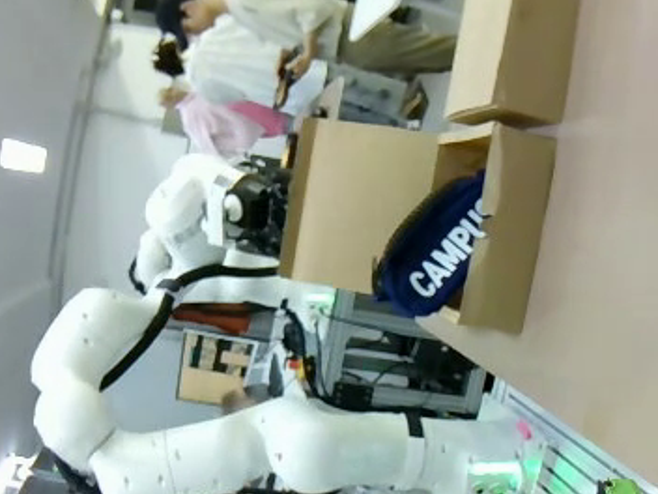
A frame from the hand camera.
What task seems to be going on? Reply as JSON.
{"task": "packing a navy pouch into a cardboard box"}

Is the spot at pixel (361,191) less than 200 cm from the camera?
Yes.

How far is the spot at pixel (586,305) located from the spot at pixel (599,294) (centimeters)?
2.4

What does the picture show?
A sideways view of a white robot arm beside a table with cardboard boxes, one of them open with a navy pouch in it, and people in the background.

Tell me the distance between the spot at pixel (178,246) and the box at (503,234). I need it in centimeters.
60.7

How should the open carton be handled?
Gently, without crushing its thin walls.

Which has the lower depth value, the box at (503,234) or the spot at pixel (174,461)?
box at (503,234)

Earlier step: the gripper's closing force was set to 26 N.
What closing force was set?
The closing force was set to 26 N.

